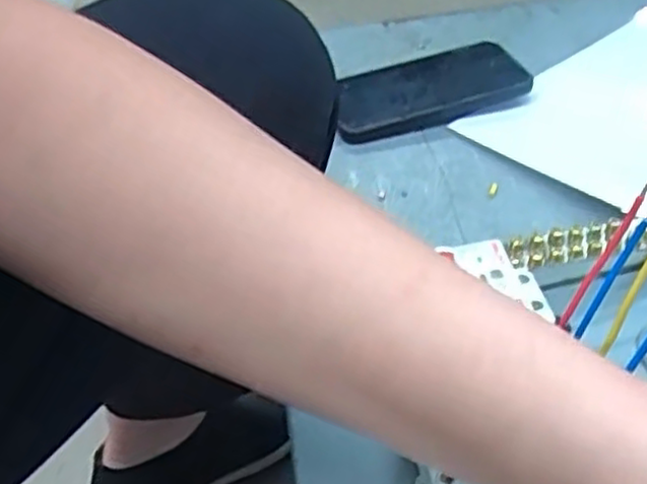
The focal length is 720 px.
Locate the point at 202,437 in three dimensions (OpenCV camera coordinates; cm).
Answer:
(-11.7, 19.3, 76.4)

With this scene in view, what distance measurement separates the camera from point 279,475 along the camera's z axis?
2.728 feet

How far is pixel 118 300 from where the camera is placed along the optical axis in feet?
0.826

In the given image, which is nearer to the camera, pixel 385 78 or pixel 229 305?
pixel 229 305

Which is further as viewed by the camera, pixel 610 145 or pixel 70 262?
pixel 610 145

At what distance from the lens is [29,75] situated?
25.0cm

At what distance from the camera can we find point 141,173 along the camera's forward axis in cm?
24.1

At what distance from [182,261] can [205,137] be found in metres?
0.045

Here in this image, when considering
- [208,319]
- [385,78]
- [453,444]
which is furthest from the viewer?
[385,78]

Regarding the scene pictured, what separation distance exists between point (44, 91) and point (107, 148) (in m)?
0.029

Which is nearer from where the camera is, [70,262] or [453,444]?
[453,444]

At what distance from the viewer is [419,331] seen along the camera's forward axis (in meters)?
0.214

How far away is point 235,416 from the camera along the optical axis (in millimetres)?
768

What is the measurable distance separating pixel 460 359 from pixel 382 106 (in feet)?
1.296

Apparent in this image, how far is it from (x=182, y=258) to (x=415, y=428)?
8.9 cm

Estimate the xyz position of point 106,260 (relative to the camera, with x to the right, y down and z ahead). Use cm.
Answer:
(-6.8, 0.5, 24.4)

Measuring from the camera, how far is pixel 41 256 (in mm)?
257

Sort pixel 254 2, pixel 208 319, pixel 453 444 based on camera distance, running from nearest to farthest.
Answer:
pixel 453 444 < pixel 208 319 < pixel 254 2

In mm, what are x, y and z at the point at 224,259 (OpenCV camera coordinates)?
(-30, 5, 229)

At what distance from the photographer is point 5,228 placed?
25.6 centimetres

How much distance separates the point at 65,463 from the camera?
85.2 centimetres

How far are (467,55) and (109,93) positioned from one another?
425 mm

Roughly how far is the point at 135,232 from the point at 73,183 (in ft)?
0.087
